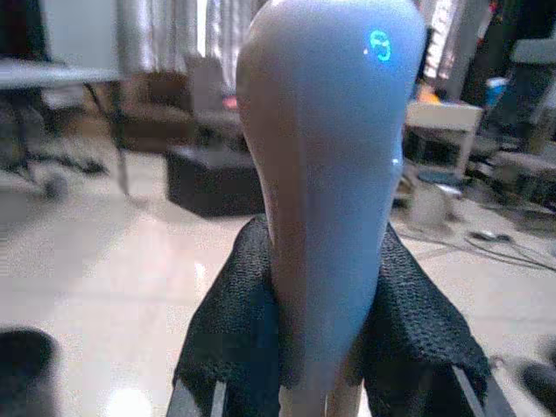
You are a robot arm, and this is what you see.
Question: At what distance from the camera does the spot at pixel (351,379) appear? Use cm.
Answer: Close to 7.1 cm.

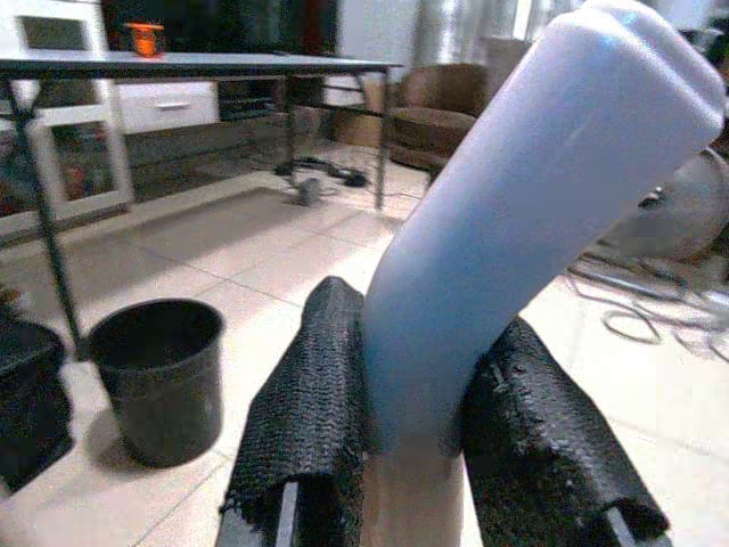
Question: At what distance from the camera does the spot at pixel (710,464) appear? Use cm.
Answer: Close to 90.8 cm.

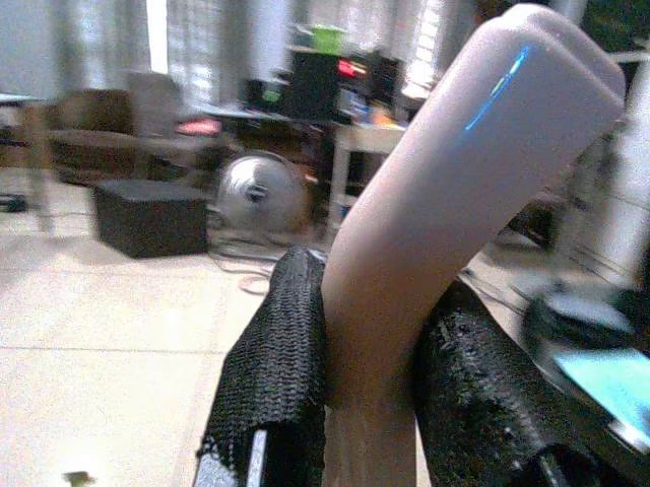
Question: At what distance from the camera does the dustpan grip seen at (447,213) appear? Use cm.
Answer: Close to 6.5 cm.

